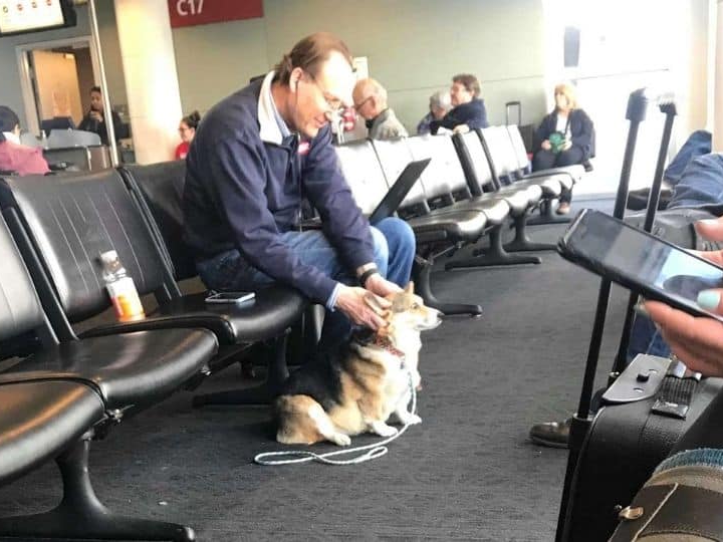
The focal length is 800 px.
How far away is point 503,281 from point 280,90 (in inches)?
112

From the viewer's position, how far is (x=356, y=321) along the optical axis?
9.08ft

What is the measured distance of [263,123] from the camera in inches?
113

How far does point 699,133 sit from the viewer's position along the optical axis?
4197mm

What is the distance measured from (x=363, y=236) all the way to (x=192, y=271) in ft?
2.26

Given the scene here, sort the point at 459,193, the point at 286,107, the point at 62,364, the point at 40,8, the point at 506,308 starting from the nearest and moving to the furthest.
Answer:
the point at 62,364 → the point at 286,107 → the point at 506,308 → the point at 459,193 → the point at 40,8

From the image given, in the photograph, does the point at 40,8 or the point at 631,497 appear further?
the point at 40,8

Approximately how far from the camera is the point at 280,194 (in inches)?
121

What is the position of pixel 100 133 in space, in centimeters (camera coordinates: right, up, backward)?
(-342, 180, -1037)

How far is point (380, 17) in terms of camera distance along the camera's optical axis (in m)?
10.8

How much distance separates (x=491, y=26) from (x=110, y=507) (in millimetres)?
9280

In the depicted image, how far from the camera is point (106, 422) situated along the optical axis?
1853 millimetres

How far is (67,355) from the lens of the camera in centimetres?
210

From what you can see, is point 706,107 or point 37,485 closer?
point 37,485

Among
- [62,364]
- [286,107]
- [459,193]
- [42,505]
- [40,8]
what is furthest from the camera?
[40,8]

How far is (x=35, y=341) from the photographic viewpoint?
2381 mm

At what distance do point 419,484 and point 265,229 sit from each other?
1013 mm

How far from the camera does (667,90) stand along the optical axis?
149 cm

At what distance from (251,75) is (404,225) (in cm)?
852

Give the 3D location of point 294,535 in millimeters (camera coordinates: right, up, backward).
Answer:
(-176, -696, -2092)

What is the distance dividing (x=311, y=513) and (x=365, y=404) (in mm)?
563

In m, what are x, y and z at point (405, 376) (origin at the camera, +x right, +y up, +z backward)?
(0.15, -0.36, -2.74)
